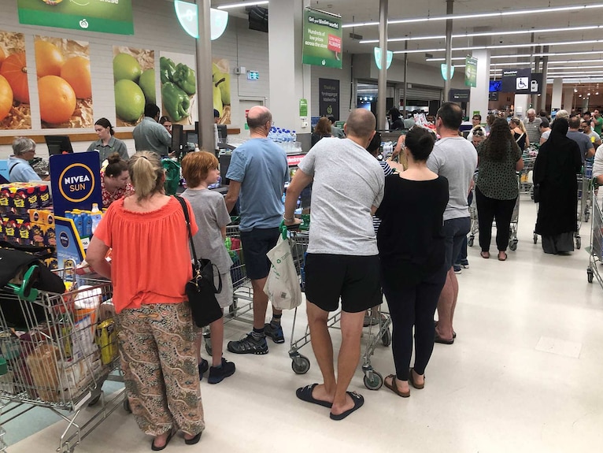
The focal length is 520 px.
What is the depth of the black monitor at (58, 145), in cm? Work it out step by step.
Edges: (46, 144), (71, 144)
Actual span ≈ 32.1 cm
Span in pixels = 71 - 46 = 25 px
Depth = focal length * actual span / span in pixels = 520 * 32.1 / 25 = 667.7 cm
